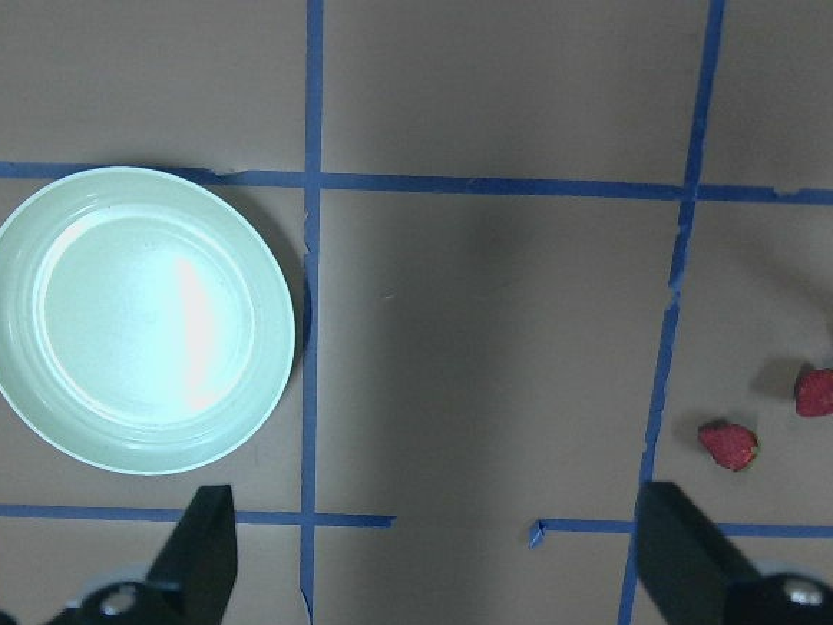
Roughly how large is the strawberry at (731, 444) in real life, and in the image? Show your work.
Physical size ≈ 3.6 cm
Opposite edges: (710, 423), (749, 462)
Size in the image = sqrt((749 - 710)^2 + (462 - 423)^2) = 55 px
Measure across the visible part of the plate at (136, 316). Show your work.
Physical size ≈ 19.3 cm
Opposite edges: (136, 168), (136, 473)
Size in the image = 473 - 168 = 305 px
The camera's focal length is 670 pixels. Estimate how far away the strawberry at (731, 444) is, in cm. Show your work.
Depth = focal length * physical size / size in the image = 670 * 3.6 / 55 = 43.9 cm
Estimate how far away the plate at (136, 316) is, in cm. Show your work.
Depth = focal length * physical size / size in the image = 670 * 19.3 / 305 = 42.4 cm
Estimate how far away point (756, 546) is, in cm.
49.1
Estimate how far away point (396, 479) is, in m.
0.47
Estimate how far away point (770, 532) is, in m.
0.49
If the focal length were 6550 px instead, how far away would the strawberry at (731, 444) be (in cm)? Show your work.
Depth = focal length * physical size / size in the image = 6550 * 3.6 / 55 = 428.7 cm
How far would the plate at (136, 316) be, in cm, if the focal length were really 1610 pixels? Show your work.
Depth = focal length * physical size / size in the image = 1610 * 19.3 / 305 = 101.9 cm
